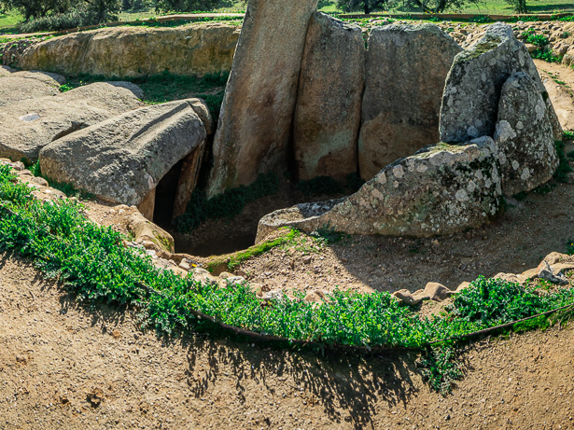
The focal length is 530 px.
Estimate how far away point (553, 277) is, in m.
6.34
